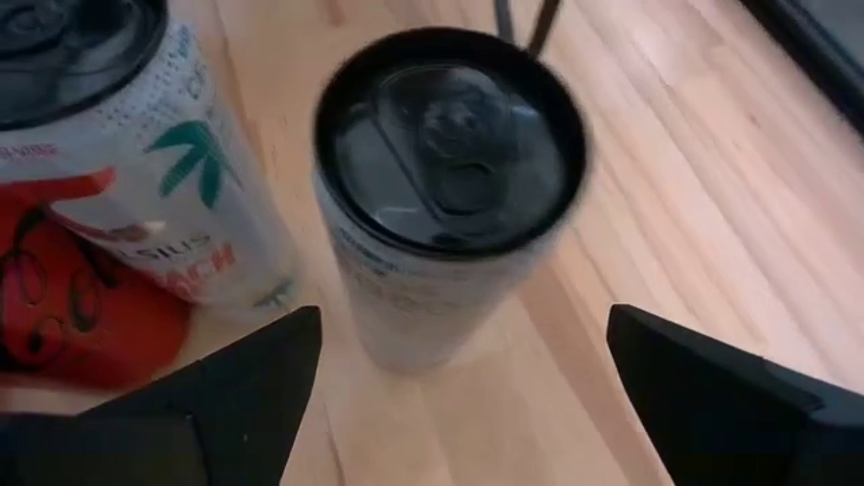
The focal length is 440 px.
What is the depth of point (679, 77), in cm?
30.9
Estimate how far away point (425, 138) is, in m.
0.087
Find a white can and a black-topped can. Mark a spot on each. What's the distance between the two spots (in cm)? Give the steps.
White can: pixel (139, 169), depth ≈ 10.0 cm
Black-topped can: pixel (451, 143), depth ≈ 8.7 cm
Offset across the image ≈ 7.1 cm
Depth offset = 10.0 − 8.7 = 1.3 cm
Straight-line distance = √(offset across the image² + depth offset²) = √(7.1² + 1.3²) = 7.2 cm
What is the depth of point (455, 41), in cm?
9.4
